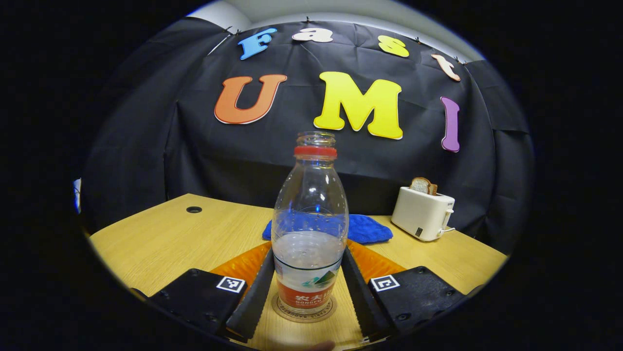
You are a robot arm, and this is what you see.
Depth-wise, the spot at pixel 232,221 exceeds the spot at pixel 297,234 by 29cm.
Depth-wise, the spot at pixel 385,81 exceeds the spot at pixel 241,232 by 16cm.
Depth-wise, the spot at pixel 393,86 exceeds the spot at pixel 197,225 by 19cm.
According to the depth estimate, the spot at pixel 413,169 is 53cm from the camera.
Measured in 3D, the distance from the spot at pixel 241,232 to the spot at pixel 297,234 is 30cm.
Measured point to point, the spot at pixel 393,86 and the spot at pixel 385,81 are 5cm apart.
